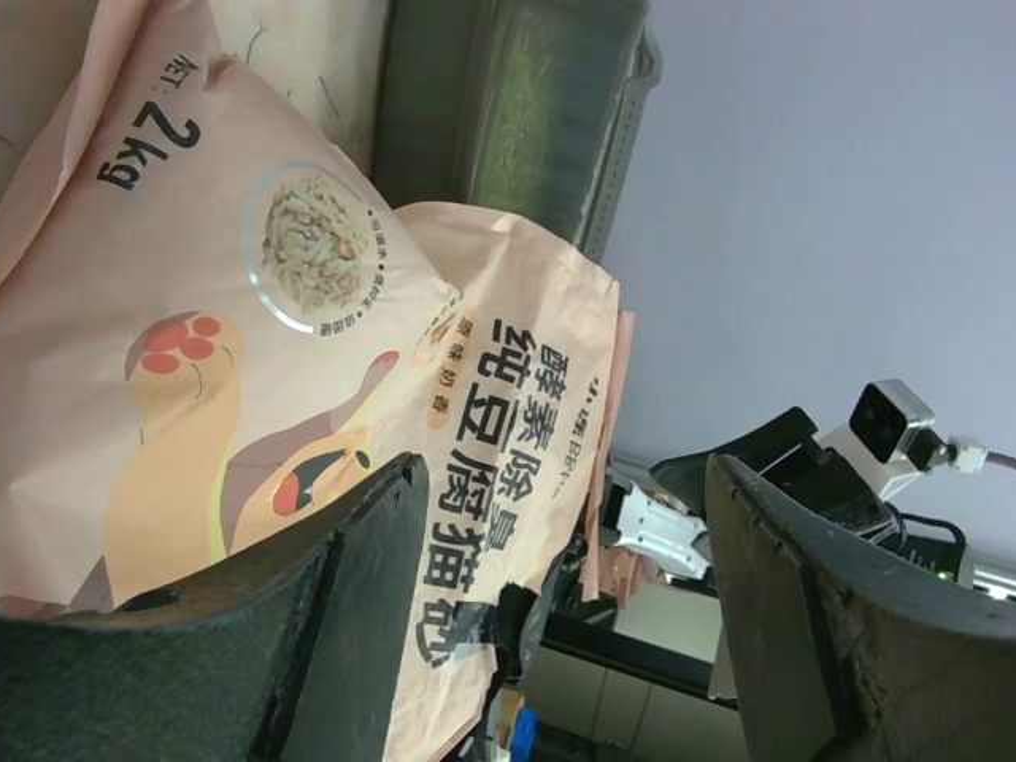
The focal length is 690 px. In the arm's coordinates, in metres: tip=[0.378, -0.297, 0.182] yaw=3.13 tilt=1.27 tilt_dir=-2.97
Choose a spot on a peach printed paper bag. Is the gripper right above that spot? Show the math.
Peach printed paper bag: pixel (215, 334)
Spot straight below the gripper: (140, 367)
Error right in the image ≈ 0.019 m
Error up in the image ≈ -0.002 m
Image right, in the arm's axes = (cos(yaw), sin(yaw)) = (cos(3.13), sin(3.13)) = (-1.000, 0.012)
Image up, in the arm's axes = (-sin(yaw), cos(yaw)) = (-0.012, -1.000)
Move = error right * image right + error up * image up = 0.019 * (-1.000, 0.012) + (-0.002) * (-0.012, -1.000) = (-0.019, 0.002) m
Target = tip + move = (0.378, -0.297) + (-0.019, 0.002) = (0.359, -0.295) m
Distance to move = sqrt((-0.019)^2 + 0.002^2) = 0.019 m
Lined up (within 0.02 m)? 0.019 < 0.02, so yes
